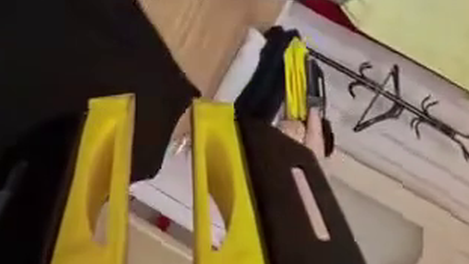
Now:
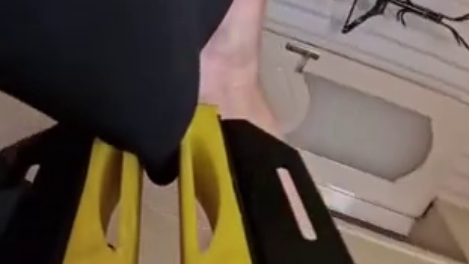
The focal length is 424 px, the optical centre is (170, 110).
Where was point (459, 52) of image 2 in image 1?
[464, 167]
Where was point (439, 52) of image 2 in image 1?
[446, 164]
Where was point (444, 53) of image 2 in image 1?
[450, 166]
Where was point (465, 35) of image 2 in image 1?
out of view
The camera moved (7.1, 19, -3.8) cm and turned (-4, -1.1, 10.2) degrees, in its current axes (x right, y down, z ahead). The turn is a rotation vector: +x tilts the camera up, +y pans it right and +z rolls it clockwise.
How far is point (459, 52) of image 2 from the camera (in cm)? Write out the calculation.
Match in image 1: (464, 167)
Lens distortion: too large to triangulate
Estimated depth ≈ 191.6 cm
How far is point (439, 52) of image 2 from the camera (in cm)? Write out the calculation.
Match in image 1: (446, 164)
Lens distortion: too large to triangulate
Estimated depth ≈ 194.0 cm
